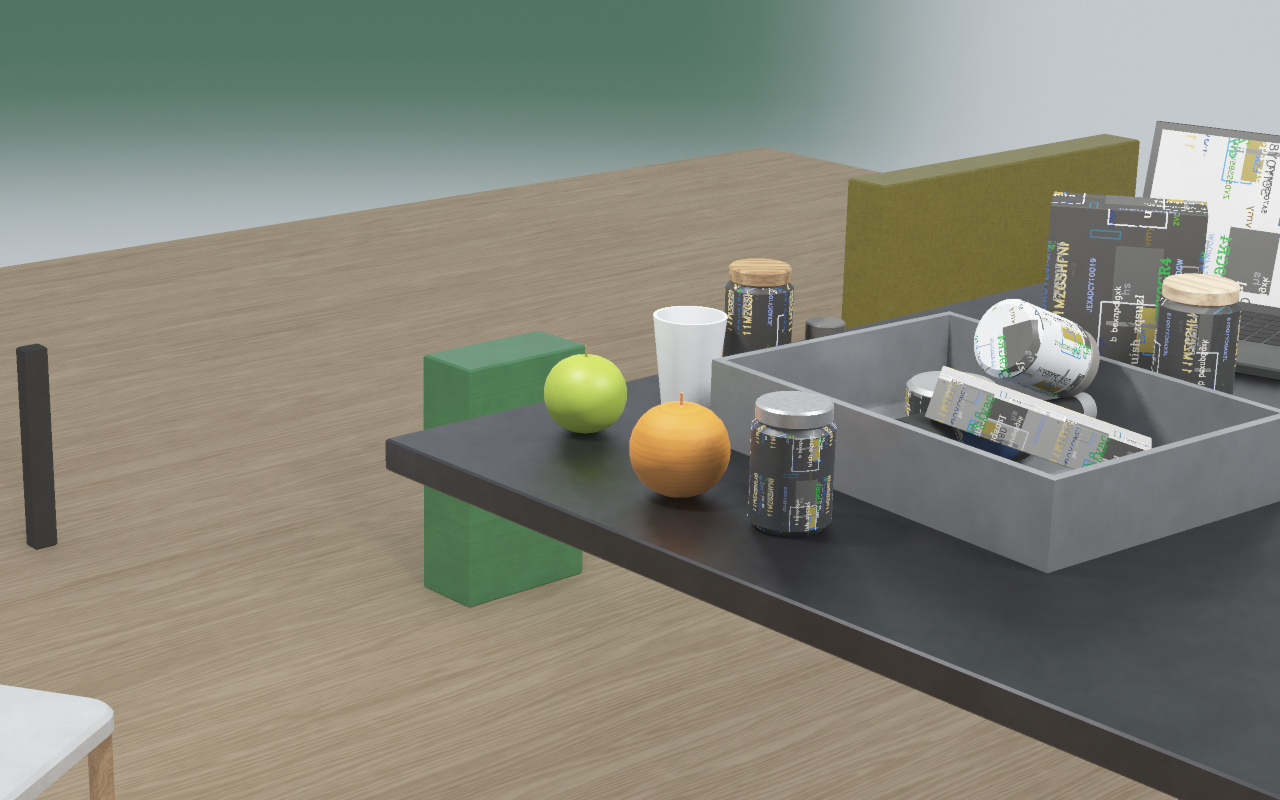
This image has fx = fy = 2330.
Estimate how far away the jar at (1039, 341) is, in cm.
200.6
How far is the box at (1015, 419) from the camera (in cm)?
189.5
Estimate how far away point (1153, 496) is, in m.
1.849
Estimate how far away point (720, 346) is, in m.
2.136
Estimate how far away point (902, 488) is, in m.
1.898
